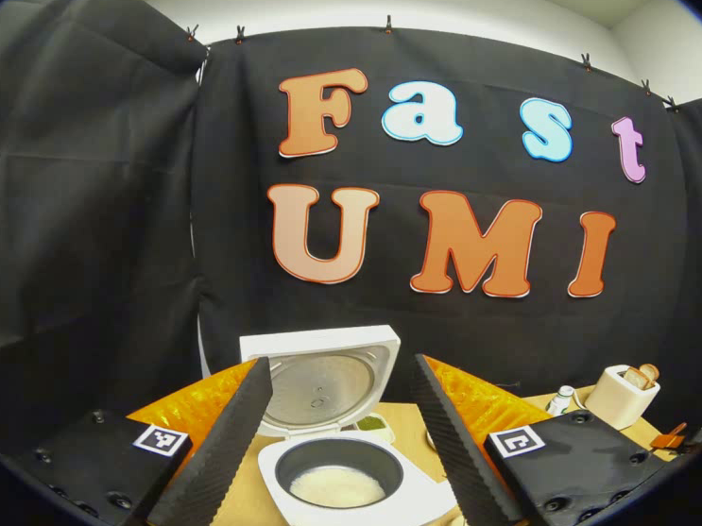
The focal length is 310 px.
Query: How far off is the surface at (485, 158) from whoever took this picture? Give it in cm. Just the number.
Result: 73.4
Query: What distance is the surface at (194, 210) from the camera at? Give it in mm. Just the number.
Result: 905
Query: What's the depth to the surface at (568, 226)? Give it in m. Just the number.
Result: 0.728
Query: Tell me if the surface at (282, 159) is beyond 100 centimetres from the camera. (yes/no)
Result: no
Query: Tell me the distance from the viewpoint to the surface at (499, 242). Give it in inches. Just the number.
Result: 30.0
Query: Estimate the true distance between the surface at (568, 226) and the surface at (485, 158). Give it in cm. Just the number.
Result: 34.8
